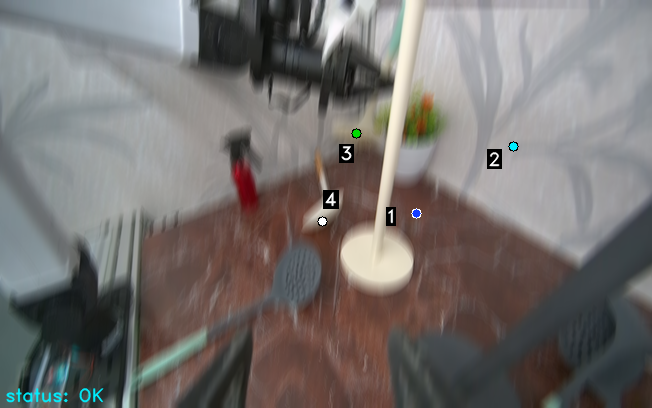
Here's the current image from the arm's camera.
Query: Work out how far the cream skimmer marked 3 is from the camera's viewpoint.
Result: 41.9 cm.
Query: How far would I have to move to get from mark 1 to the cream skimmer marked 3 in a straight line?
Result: 24.4 cm.
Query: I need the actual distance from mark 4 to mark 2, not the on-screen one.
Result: 41.8 cm.
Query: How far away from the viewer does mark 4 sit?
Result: 49.6 cm.
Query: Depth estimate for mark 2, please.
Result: 46.9 cm.
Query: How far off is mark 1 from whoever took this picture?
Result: 53.6 cm.
